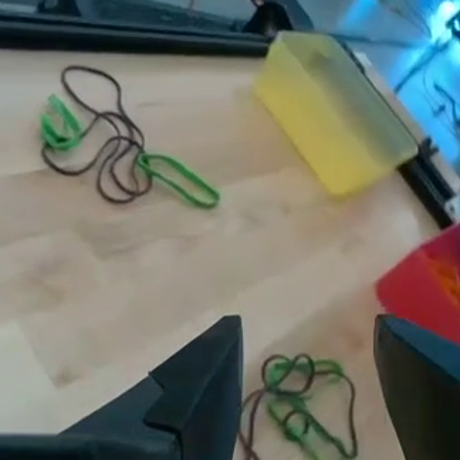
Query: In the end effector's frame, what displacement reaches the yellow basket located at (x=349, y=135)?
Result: right 79 mm, up 13 mm, forward 405 mm
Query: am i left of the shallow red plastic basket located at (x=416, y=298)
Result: yep
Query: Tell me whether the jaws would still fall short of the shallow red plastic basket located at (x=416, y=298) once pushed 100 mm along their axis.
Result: yep
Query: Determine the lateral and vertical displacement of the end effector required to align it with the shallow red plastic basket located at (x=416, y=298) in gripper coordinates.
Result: right 134 mm, down 129 mm
